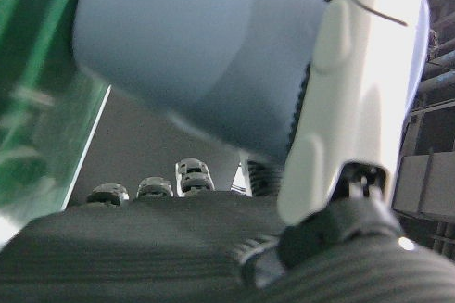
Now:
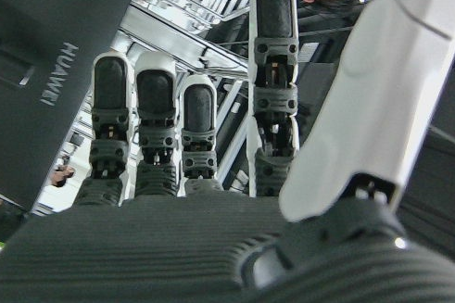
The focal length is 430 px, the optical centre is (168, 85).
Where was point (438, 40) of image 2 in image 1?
moved
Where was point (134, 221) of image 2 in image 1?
on the gripper
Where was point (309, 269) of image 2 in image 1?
on the gripper
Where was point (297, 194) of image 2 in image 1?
on the gripper
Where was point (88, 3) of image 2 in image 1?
hidden
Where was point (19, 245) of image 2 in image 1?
on the gripper
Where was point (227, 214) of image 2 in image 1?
on the gripper
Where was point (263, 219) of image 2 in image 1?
on the gripper
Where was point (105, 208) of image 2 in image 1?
on the gripper
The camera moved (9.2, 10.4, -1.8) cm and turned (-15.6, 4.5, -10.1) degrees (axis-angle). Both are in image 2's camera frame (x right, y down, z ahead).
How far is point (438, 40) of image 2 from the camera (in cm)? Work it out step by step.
In image 1: it moved, so can't triangulate
Depth ≈ 6.8 cm
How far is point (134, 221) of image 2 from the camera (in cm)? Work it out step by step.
In image 1: it moves with the camera, so can't triangulate
Depth ≈ 8.9 cm
